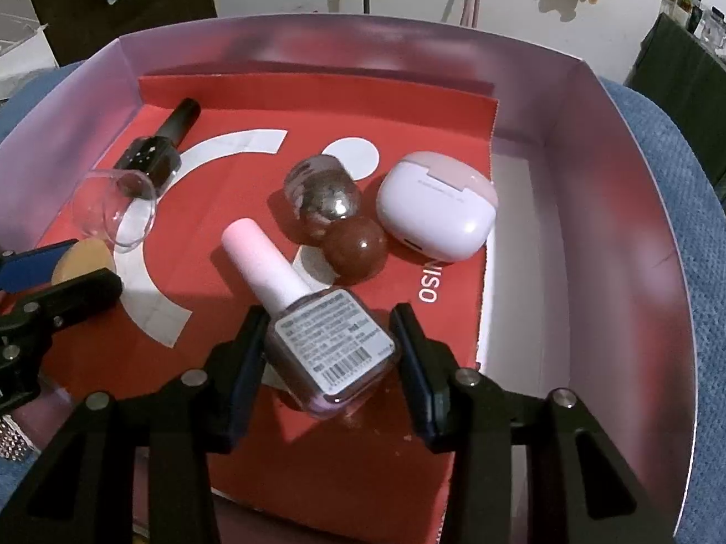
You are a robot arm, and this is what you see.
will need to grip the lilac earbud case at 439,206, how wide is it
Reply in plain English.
It's about 0.05 metres across.
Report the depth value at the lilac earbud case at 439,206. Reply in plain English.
Close to 0.13 metres.
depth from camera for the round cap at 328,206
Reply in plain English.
About 0.14 metres.
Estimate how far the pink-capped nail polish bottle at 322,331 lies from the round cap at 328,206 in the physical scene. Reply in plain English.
Just about 0.06 metres.
